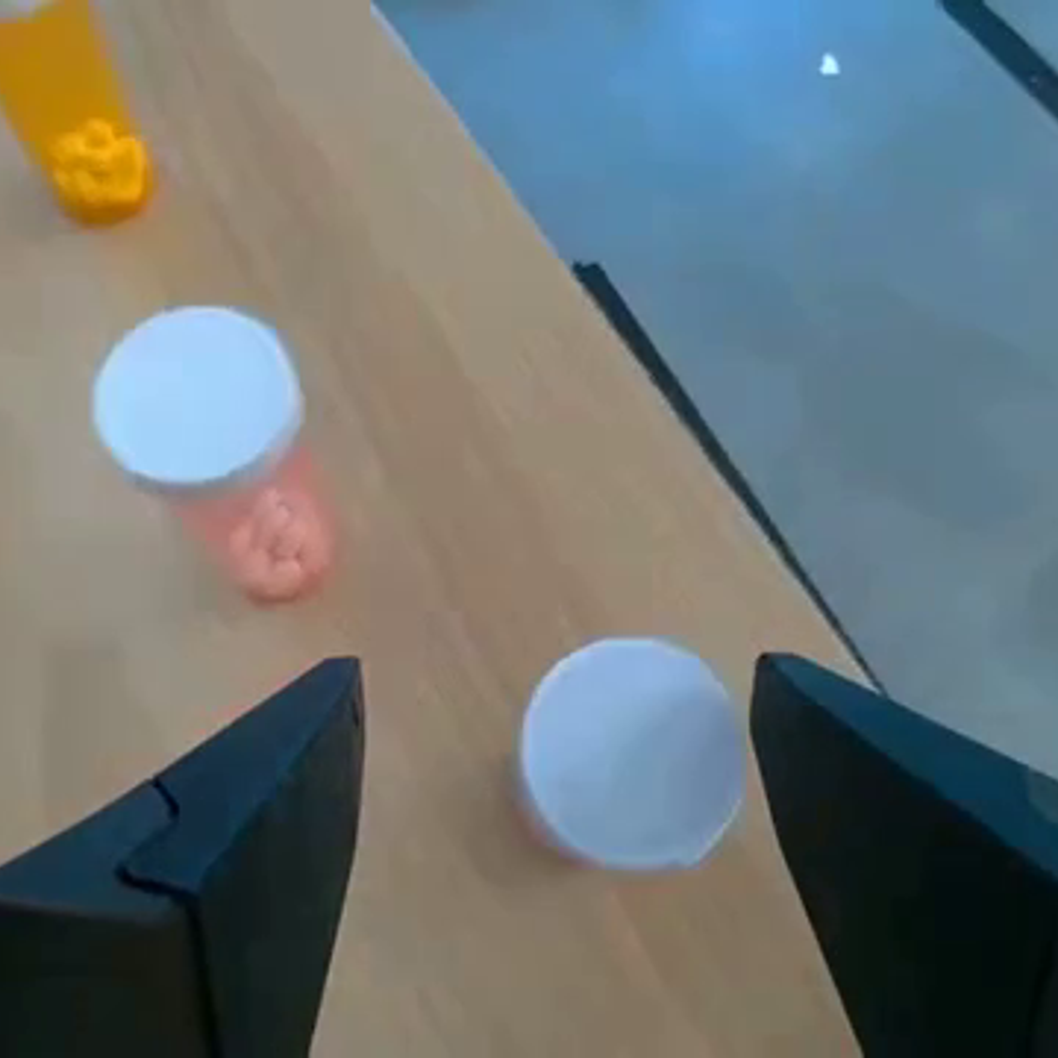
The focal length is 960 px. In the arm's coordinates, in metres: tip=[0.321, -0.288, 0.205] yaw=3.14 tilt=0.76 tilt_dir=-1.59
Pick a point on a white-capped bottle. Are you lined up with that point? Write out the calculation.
White-capped bottle: at (633, 753)
Where the gripper would land if it went straight down: (574, 696)
Gap right in the image ≈ 0.006 m
Gap up in the image ≈ -0.006 m
Image right, in the arm's axes = (cos(yaw), sin(yaw)) = (cos(3.14), sin(3.14)) = (-1.000, 0.002)
Image up, in the arm's axes = (-sin(yaw), cos(yaw)) = (-0.002, -1.000)
Move = gap right · image right + gap up · image up = 0.006 · (-1.000, 0.002) + (-0.006) · (-0.002, -1.000) = (-0.006, 0.006) m
New position = tip + move = (0.321, -0.288) + (-0.006, 0.006) = (0.315, -0.282) m
Length of the move = √((-0.006)² + 0.006²) = 0.008 m
Lined up (within 0.02 m)? 0.008 < 0.02, so yes
